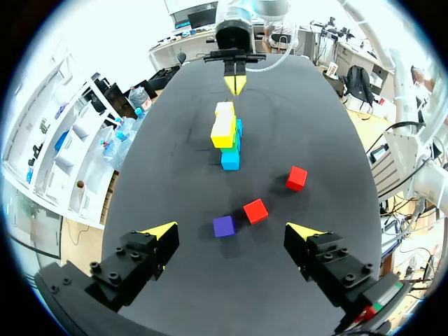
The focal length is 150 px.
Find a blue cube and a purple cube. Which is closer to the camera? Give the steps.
Blue cube: at (231, 157), depth ≈ 27.2 cm
Purple cube: at (222, 224), depth ≈ 22.1 cm
Depths: 22.1 < 27.2
Closer: purple cube
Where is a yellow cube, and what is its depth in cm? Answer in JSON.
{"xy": [226, 108], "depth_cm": 25.4}
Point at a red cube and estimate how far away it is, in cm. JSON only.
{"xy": [297, 174], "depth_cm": 23.9}
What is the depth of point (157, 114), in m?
0.439
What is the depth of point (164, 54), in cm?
209.8
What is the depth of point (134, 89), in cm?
146.7
